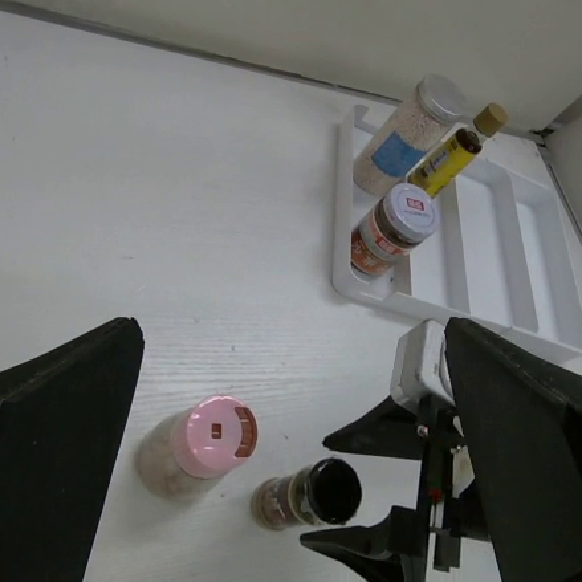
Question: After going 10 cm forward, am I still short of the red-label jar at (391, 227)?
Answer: yes

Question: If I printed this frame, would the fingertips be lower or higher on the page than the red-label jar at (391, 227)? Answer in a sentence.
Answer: The fingertips are lower in the frame.

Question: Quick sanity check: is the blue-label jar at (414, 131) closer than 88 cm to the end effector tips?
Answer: yes

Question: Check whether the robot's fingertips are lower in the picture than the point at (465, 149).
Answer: Yes.

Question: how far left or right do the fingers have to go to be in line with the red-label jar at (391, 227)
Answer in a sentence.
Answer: The left-right offset of the red-label jar at (391, 227) with respect to the end effector is 8.4 cm to the right.

